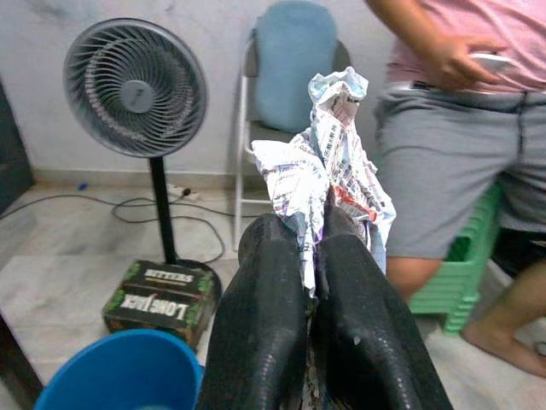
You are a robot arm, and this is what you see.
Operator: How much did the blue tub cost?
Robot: Can't tell from the photo.
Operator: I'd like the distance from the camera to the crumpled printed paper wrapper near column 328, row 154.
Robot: Approximately 10.1 centimeters.
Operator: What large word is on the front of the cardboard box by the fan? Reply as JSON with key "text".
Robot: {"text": "LONGJACK"}
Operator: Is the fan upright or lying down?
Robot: The fan is standing upright.
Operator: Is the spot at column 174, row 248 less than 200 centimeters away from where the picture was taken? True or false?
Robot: True.
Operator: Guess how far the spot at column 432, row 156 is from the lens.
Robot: Approximately 65.0 centimeters.
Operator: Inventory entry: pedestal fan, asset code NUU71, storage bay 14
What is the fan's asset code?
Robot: The fan's asset code is NUU71.
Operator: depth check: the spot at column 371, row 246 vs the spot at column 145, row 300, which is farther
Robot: The spot at column 145, row 300.
